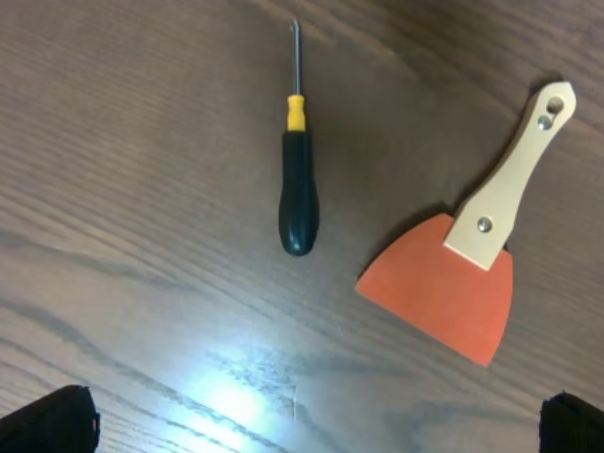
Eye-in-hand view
Operator: If I put my fingers on the right side of the beige handle seen at (485, 217), from the camera's view, are they between the beige handle seen at (485, 217) and the yellow-collared screwdriver seen at (297, 211)?
Robot: no
Operator: Which one, the yellow-collared screwdriver seen at (297, 211) or the beige handle seen at (485, 217), is not the rightmost of the two?
Robot: the yellow-collared screwdriver
Operator: Reading the photo left to right like a line of English text, do you come to the orange scraper seen at (438, 279) after or before the photo's centre?
Robot: after
